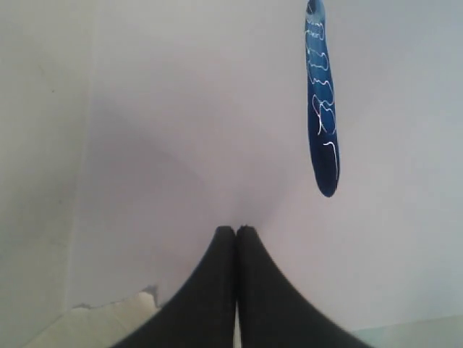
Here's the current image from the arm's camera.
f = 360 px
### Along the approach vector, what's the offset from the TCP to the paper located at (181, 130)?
3.6 cm.

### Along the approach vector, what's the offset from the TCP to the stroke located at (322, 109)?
7.4 cm.

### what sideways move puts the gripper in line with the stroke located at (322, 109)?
Right 4.4 cm.

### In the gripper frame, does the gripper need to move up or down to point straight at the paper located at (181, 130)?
Up.

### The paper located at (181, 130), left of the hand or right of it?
Left.

